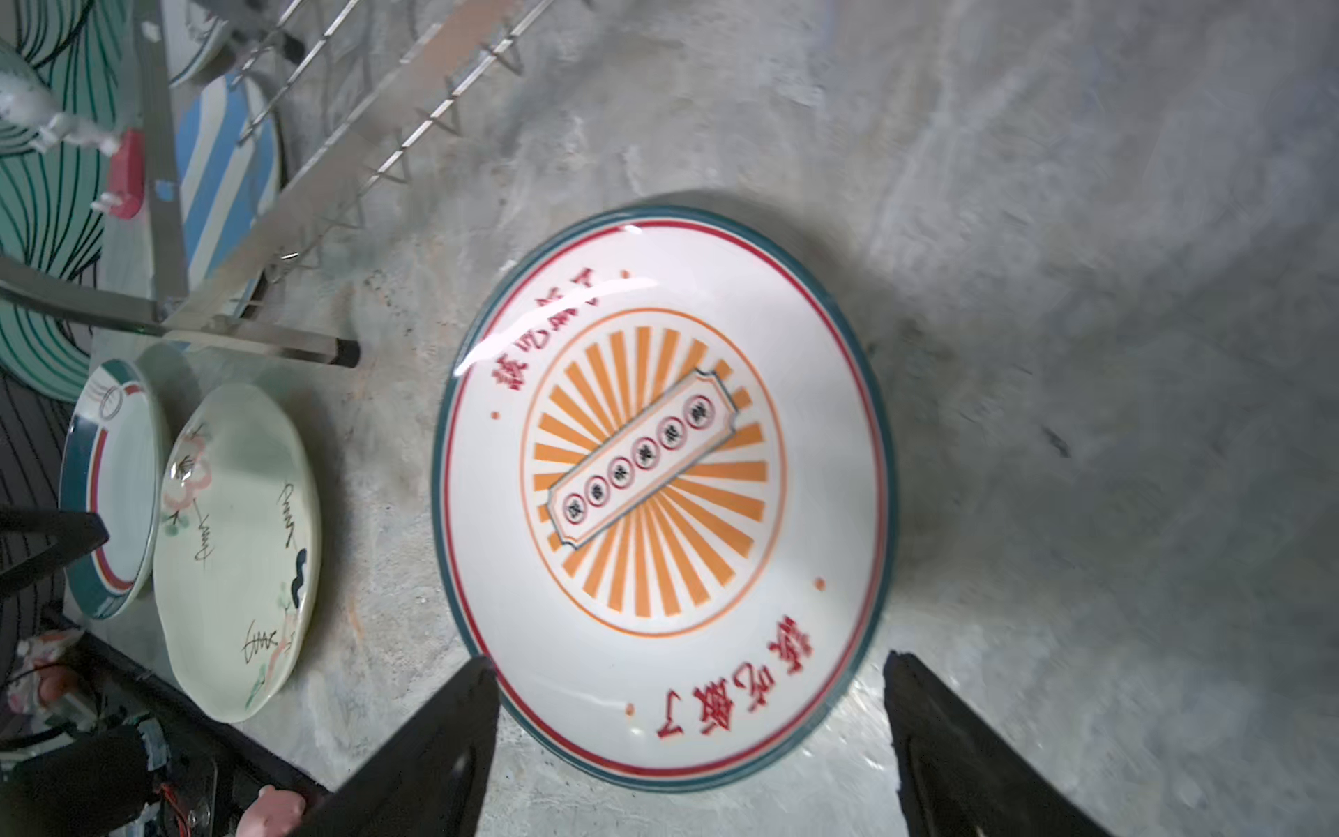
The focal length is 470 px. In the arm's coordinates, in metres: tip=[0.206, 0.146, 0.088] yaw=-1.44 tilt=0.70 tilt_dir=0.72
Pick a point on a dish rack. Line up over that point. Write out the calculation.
Dish rack: pixel (406, 106)
Going straight down, the gripper lands at: (780, 584)
Error right in the picture ≈ -0.106 m
Error up in the picture ≈ 0.153 m
Picture right, in the arm's axes = (cos(yaw), sin(yaw)) = (cos(-1.44), sin(-1.44)) = (0.130, -0.991)
Picture up, in the arm's axes = (-sin(yaw), cos(yaw)) = (0.991, 0.130)
Move = error right × picture right + error up × picture up = -0.106 × (0.130, -0.991) + 0.153 × (0.991, 0.130) = (0.138, 0.125) m
New position = tip + move = (0.206, 0.146) + (0.138, 0.125) = (0.344, 0.271) m
Length of the move = √(0.138² + 0.125²) = 0.186 m
Lined up before moving (within 0.02 m)? 0.186 ≥ 0.02, so no
